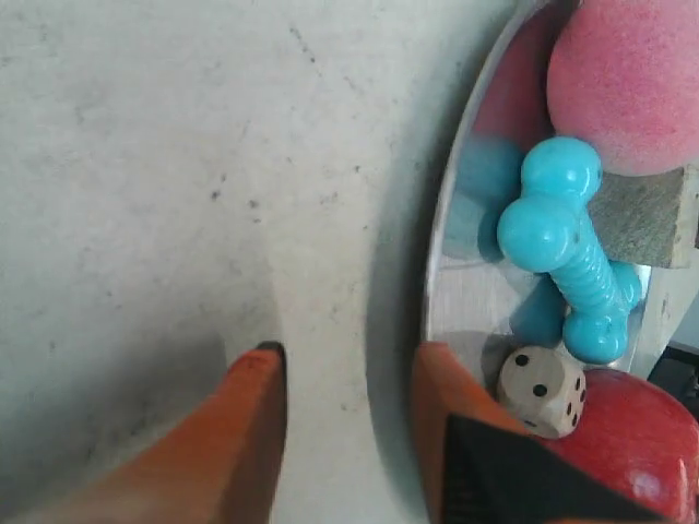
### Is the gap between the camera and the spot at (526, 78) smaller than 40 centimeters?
Yes.

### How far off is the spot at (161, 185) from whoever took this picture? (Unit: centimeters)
Around 10.4 centimeters.

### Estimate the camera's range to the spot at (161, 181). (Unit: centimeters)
Close to 10.4 centimeters.

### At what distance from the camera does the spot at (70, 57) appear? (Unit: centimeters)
The camera is 8.9 centimeters from the spot at (70, 57).

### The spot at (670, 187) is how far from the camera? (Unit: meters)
Looks like 0.244 meters.

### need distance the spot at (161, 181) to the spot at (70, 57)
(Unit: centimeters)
About 2.6 centimeters apart.

